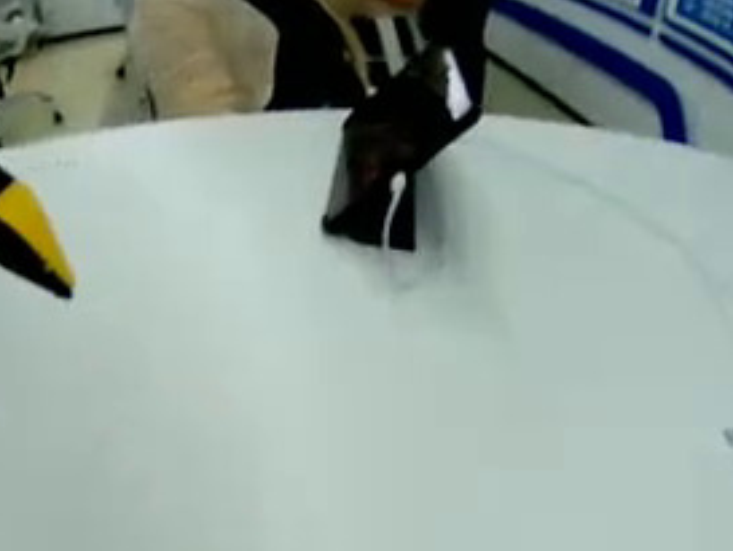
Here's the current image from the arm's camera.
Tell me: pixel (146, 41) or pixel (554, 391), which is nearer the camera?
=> pixel (554, 391)
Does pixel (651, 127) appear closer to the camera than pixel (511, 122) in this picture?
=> no
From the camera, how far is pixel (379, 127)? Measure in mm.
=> 479 mm
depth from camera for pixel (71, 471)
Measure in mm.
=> 242 mm
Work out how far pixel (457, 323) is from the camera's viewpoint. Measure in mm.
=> 369 mm
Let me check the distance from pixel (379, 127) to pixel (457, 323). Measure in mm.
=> 197 mm
